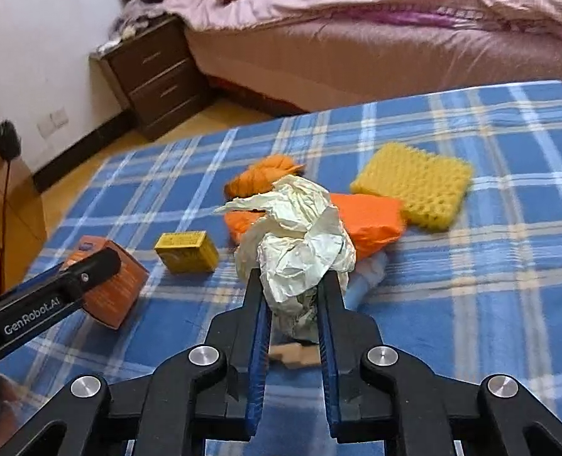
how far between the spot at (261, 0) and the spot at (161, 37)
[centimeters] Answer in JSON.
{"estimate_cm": 59.2}

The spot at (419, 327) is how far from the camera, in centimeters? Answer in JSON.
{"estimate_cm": 19.5}

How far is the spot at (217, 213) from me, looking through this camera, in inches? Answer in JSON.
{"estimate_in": 12.8}

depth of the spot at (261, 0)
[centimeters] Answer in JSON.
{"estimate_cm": 126.4}

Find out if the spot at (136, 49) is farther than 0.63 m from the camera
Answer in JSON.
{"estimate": true}

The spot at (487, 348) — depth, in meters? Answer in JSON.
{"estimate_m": 0.171}

